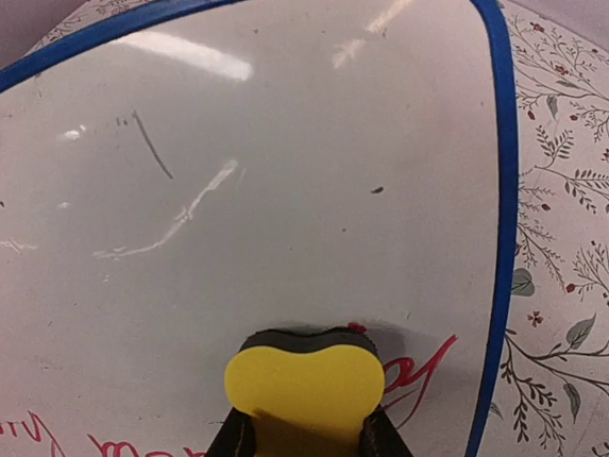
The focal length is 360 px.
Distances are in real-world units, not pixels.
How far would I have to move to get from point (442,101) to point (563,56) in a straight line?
The distance separating point (442,101) and point (563,56) is roughly 14.3 in.
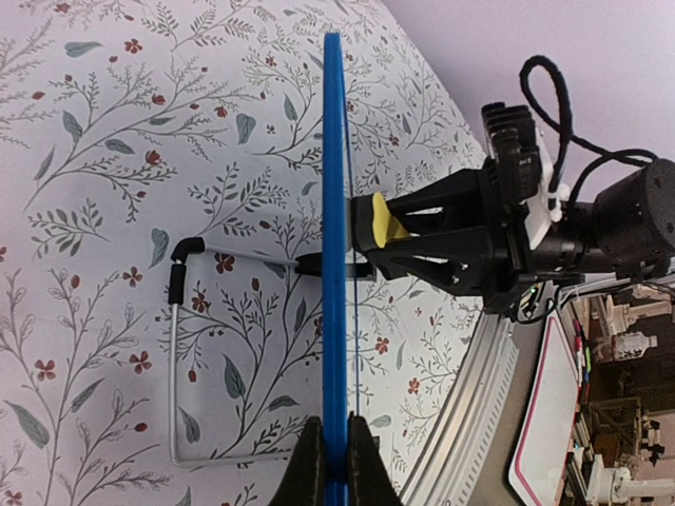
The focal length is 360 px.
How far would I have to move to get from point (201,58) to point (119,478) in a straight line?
The distance separating point (201,58) and point (119,478) is roughly 13.1 in.
